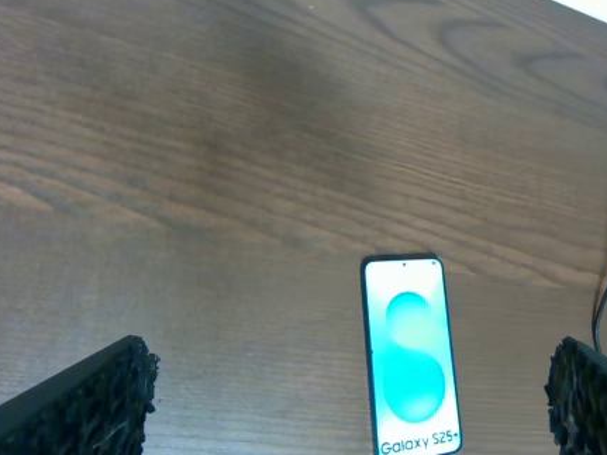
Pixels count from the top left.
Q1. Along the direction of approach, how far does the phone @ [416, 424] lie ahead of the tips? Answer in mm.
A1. The phone @ [416, 424]: 174 millimetres.

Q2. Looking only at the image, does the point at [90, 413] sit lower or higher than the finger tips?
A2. The point at [90, 413] is lower in the image.

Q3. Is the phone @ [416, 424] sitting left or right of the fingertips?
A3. I'm going with right.

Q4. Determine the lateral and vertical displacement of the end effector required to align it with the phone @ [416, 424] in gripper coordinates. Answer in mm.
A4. Shift 48 millimetres to the right and 243 millimetres down.

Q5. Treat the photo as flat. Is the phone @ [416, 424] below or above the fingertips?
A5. In the photo, the phone @ [416, 424] is below the fingertips.

